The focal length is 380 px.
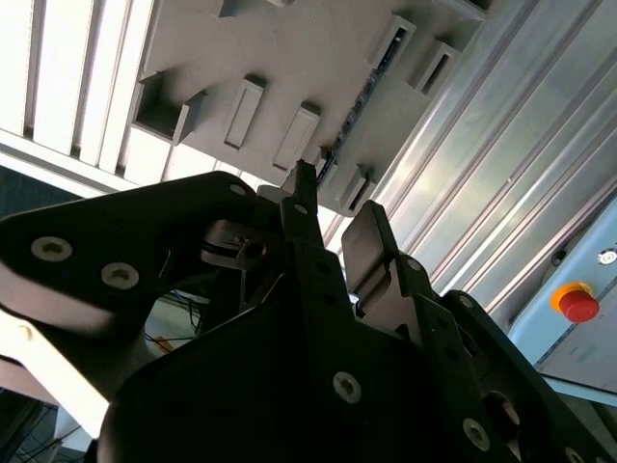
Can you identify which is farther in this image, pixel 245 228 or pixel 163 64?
pixel 163 64

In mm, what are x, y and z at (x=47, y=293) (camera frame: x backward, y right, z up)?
(-64, -44, -11)

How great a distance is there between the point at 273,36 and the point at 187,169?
0.136 meters

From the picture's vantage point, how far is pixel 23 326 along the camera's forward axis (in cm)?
6.7

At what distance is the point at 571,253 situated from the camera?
1.107 ft

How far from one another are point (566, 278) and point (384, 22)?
0.273 m

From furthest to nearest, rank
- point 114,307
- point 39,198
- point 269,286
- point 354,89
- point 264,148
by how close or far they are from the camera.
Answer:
point 39,198 > point 264,148 > point 354,89 > point 269,286 > point 114,307

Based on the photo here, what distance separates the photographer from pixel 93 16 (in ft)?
0.912

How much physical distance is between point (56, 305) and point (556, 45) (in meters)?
0.344

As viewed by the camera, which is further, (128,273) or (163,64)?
(163,64)

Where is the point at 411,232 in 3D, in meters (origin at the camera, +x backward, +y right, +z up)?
(-0.366, 0.099, -0.004)

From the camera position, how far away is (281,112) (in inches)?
11.93

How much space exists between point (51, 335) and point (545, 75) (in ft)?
1.131

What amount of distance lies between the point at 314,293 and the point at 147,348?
0.035 metres

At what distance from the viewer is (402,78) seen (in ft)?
0.942

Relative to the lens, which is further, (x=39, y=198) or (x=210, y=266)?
(x=39, y=198)

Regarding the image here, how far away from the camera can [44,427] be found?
172.4 cm

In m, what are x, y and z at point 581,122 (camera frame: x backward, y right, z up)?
(-0.306, 0.222, 0.085)

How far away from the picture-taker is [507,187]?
1.109 ft

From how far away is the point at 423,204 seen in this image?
350 millimetres

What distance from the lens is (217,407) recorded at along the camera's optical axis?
0.061 metres

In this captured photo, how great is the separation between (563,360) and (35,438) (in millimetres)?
2249

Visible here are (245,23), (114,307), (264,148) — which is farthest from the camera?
(264,148)
